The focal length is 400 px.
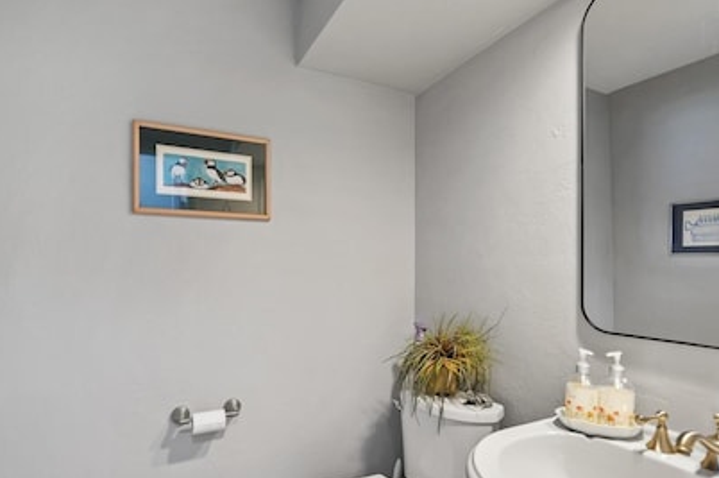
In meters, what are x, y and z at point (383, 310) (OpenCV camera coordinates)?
(0.11, 0.35, 1.82)

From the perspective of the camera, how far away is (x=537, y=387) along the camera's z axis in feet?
4.21

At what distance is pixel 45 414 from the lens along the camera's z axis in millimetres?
1208

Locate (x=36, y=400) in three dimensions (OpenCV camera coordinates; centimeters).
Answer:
(-101, 51, 120)

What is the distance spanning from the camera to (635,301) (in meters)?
1.07

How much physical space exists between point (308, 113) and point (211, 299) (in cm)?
86

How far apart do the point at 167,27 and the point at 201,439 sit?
1.49m

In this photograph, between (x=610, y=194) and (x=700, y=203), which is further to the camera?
(x=610, y=194)

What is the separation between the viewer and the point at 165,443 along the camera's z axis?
4.44 feet

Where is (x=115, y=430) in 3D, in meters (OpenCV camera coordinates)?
(-0.82, 0.65, 1.29)

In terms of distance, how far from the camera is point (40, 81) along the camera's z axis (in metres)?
1.31

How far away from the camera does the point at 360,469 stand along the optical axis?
169 cm

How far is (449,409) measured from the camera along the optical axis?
4.28ft

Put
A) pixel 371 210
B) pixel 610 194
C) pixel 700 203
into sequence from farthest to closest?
pixel 371 210 → pixel 610 194 → pixel 700 203

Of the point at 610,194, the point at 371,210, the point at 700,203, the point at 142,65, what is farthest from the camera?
the point at 371,210

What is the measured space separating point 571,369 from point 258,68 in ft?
5.14

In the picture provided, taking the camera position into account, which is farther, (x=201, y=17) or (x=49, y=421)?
(x=201, y=17)

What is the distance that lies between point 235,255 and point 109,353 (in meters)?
0.53

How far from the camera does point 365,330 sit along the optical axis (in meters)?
1.77

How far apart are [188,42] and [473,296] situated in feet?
4.69

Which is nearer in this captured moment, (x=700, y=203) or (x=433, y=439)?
(x=700, y=203)

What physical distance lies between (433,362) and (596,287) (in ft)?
1.87

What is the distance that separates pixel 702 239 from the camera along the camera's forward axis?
96cm
